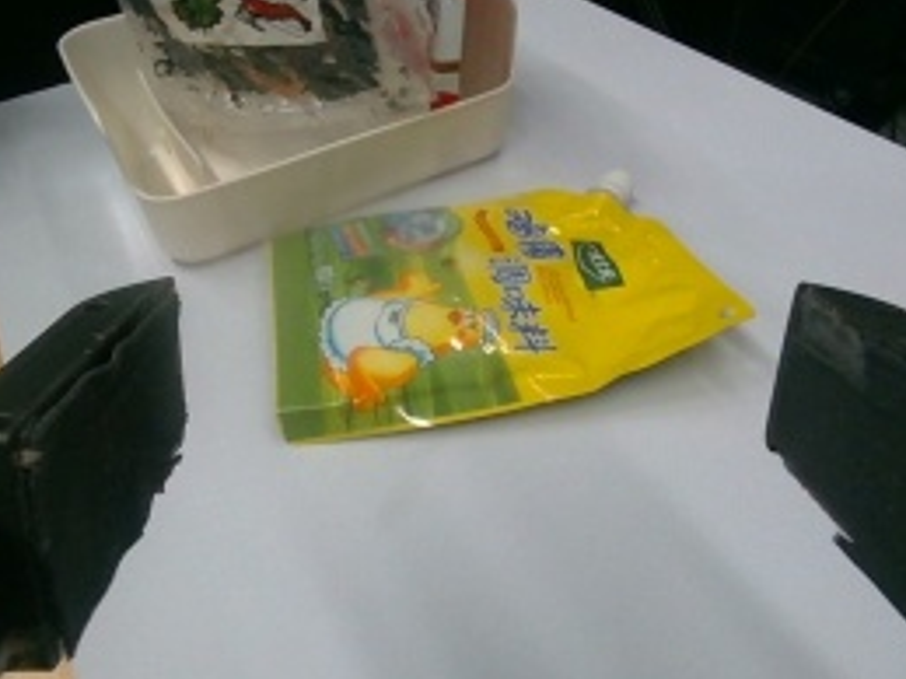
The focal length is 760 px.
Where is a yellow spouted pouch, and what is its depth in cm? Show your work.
Pixel: (466, 313)
Edges: (278, 341), (713, 273)
Size in the image = sqrt((713 - 278)^2 + (341 - 273)^2) = 440 px
Actual size ≈ 20.0 cm
Distance from the camera = focal length * actual size / size in the image = 760 * 20.0 / 440 = 34.5 cm
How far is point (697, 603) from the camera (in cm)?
25.5
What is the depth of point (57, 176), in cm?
48.7
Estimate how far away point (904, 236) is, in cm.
38.5
